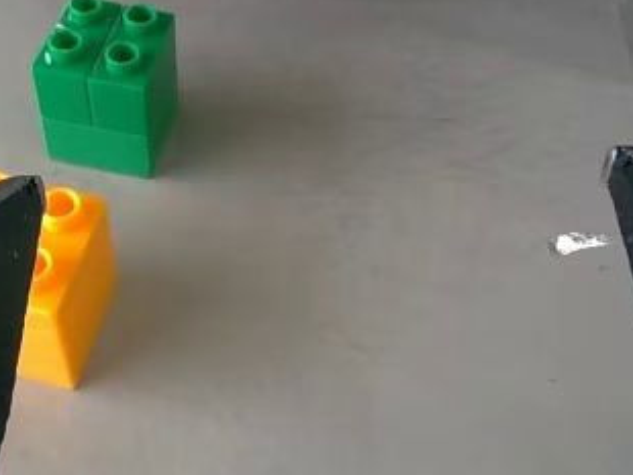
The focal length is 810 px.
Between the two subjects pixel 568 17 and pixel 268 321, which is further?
pixel 568 17

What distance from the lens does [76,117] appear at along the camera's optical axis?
21.1 cm

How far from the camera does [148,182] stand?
223mm

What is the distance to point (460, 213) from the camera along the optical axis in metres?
0.227

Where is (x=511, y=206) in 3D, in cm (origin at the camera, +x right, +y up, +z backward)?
(5.4, 0.9, -23.0)

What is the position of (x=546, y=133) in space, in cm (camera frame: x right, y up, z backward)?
(6.9, 3.2, -24.7)

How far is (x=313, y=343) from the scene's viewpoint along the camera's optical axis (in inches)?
7.83

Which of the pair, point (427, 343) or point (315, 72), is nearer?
point (427, 343)

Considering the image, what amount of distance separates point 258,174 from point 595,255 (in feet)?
0.307

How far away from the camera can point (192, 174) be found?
0.740 feet

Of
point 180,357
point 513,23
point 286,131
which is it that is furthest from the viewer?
point 513,23

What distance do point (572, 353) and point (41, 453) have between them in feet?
0.414

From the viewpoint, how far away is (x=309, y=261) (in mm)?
212

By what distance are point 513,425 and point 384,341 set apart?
3.4 cm

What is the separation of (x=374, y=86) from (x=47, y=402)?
0.447 feet

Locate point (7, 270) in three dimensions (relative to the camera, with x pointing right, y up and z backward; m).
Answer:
(-0.034, -0.004, -0.086)

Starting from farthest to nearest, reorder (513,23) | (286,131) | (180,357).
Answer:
1. (513,23)
2. (286,131)
3. (180,357)

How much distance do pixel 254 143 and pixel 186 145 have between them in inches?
0.78

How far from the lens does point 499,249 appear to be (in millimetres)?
220

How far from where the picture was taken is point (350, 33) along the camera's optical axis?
10.49 inches

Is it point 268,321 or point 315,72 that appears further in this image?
point 315,72

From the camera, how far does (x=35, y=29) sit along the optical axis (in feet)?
0.831

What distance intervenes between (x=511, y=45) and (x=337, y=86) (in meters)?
0.063
